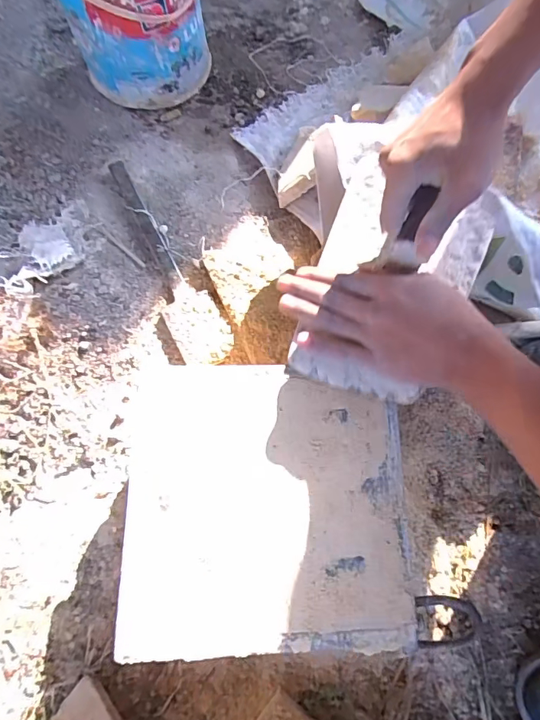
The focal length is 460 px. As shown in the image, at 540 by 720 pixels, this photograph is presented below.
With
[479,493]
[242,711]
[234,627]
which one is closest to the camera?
[234,627]

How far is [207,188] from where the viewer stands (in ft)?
2.08

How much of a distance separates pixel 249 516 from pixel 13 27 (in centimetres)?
81.2

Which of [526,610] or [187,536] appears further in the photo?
[526,610]

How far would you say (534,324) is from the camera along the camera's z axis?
0.52m

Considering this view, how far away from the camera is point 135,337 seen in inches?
22.53

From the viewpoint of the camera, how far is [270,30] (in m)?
0.73

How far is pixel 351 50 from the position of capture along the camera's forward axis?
70.7 centimetres

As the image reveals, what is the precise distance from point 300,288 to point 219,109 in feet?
1.33

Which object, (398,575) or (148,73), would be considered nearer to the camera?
(398,575)

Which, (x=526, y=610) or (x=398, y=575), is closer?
(x=398, y=575)

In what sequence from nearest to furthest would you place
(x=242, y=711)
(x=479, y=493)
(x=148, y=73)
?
(x=242, y=711), (x=479, y=493), (x=148, y=73)

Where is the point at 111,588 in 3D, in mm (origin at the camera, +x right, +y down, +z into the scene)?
(-160, 235, 489)

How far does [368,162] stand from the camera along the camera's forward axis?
1.418 feet

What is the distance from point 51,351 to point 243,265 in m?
0.25

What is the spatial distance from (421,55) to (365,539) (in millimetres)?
665

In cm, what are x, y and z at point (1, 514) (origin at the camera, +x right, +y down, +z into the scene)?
(-28.4, 16.6, 52.1)

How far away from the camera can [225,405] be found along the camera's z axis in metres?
0.41

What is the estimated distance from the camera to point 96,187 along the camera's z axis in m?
0.64

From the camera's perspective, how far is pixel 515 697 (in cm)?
43.3

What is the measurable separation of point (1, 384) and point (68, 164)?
0.31 m

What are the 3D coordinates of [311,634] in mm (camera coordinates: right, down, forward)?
(33, 209, 344)

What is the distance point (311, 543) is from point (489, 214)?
337 millimetres
